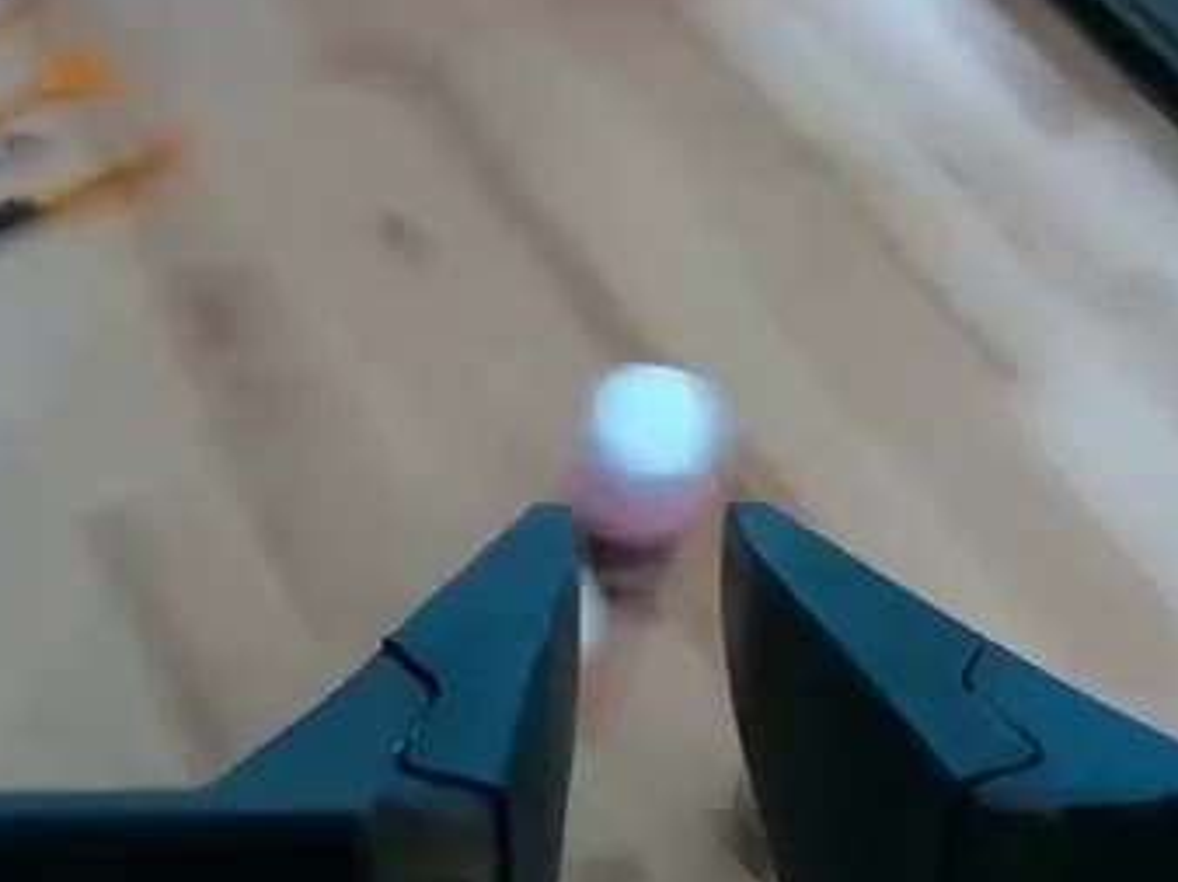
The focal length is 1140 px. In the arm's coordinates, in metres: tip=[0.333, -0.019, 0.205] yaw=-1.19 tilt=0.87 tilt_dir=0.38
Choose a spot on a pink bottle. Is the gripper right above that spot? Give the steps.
Pink bottle: at (649, 461)
Going straight down, the gripper lands at: (606, 833)
Gap right in the image ≈ 0.007 m
Gap up in the image ≈ 0.063 m
Image right, in the arm's axes = (cos(yaw), sin(yaw)) = (cos(-1.19), sin(-1.19)) = (0.372, -0.928)
Image up, in the arm's axes = (-sin(yaw), cos(yaw)) = (0.928, 0.372)
Move = gap right × image right + gap up × image up = 0.007 × (0.372, -0.928) + 0.063 × (0.928, 0.372) = (0.061, 0.017) m
Target = tip + move = (0.333, -0.019) + (0.061, 0.017) = (0.394, -0.002) m
Distance to move = √(0.061² + 0.017²) = 0.063 m
Lined up (within 0.02 m)? 0.063 ≥ 0.02, so no
